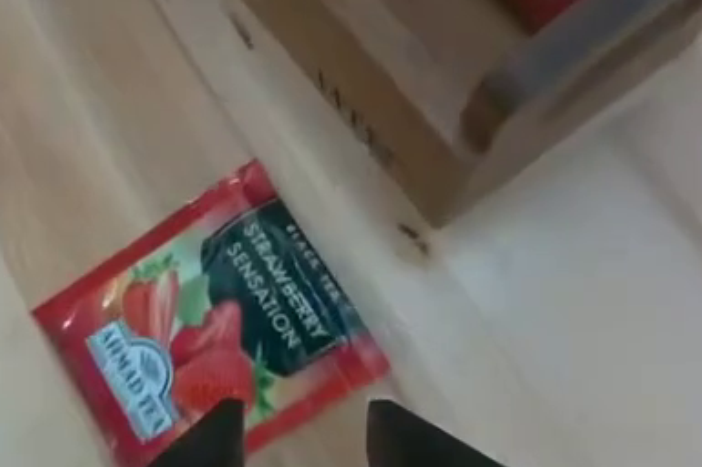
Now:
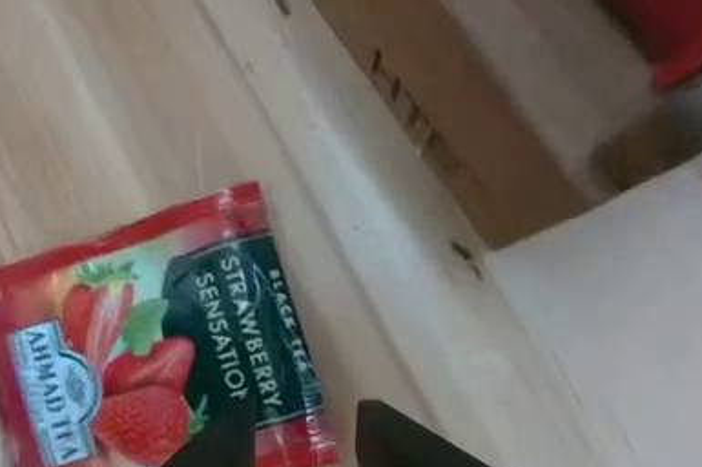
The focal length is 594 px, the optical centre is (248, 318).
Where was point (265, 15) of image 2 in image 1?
[234, 52]
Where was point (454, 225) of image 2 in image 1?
[400, 209]
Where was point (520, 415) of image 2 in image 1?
[471, 373]
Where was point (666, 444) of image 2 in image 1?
[609, 394]
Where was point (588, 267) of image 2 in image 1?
[523, 239]
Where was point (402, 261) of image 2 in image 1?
[357, 245]
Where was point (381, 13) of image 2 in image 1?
[313, 37]
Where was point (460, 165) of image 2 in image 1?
[392, 155]
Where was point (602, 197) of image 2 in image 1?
[473, 157]
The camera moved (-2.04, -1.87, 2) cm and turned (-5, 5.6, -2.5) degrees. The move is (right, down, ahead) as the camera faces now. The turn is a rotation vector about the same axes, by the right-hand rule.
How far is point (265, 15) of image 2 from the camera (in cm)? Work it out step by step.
Match in image 1: (234, 52)
Lens distortion: small
Without the rotation = (234, 52) rotated by (5, -5.6, 2.5) degrees = (187, -17)
Parallax in x = 187 − 265 = -78 px
Pixels from centre = 187 − 248 = -61 px
Depth = (focal length × move right − pixels from centre × move ahead) ÷ parallax = (594 × (-2.04) − (-61) × 2) ÷ (-78) = (-1211.76 − (-122)) ÷ (-78) = -1089.76 ÷ (-78) = 14.0 cm
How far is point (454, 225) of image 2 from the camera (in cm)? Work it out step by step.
Match in image 1: (400, 209)
Lens distortion: small
Without the rotation = (400, 209) rotated by (5, -5.6, 2.5) degrees = (347, 163)
Parallax in x = 347 − 454 = -107 px
Pixels from centre = 347 − 248 = 99 px
Depth = (focal length × move right − pixels from centre × move ahead) ÷ parallax = (594 × (-2.04) − 99 × 2) ÷ (-107) = (-1211.76 − 198) ÷ (-107) = -1409.76 ÷ (-107) = 13.2 cm
